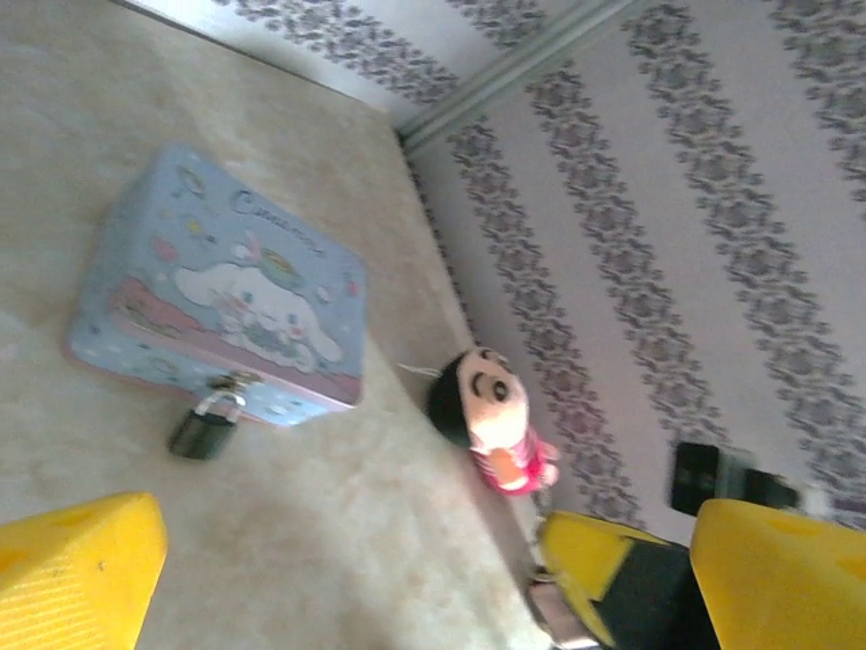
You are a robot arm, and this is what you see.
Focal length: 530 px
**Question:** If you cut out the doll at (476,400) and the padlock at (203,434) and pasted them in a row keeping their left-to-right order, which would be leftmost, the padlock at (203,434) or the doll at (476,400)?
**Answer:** the padlock

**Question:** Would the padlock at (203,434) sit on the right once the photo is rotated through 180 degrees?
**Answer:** yes

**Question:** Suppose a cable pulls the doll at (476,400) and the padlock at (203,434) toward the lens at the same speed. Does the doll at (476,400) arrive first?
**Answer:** no

